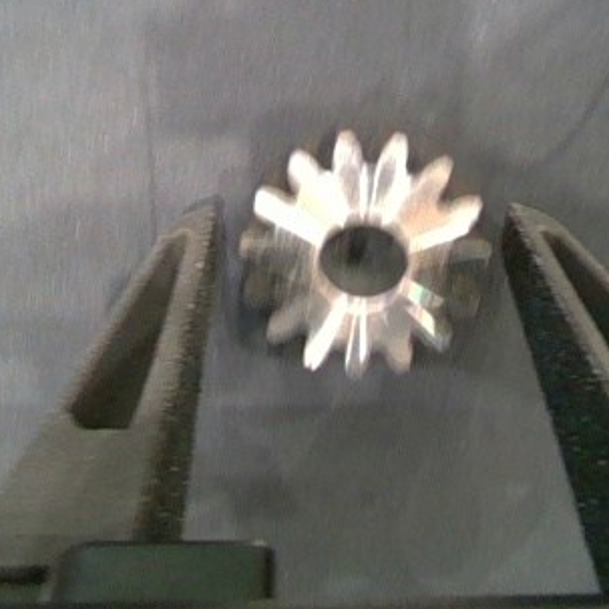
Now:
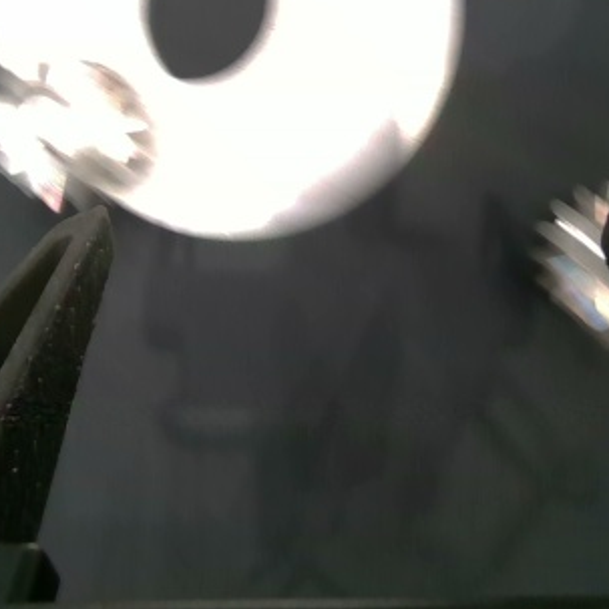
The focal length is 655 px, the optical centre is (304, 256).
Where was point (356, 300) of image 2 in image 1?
out of view
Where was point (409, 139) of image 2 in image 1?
out of view
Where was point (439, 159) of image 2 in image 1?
out of view
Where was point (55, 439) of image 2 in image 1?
on the gripper
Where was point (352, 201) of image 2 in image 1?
out of view
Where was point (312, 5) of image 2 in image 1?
out of view
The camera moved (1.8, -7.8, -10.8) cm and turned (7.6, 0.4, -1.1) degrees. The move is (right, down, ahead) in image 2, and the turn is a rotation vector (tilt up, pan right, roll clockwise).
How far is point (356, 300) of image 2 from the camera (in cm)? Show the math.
In image 1: out of view, so can't triangulate
Depth ≈ 22.8 cm
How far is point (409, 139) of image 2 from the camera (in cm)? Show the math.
In image 1: out of view, so can't triangulate
Depth ≈ 21.6 cm
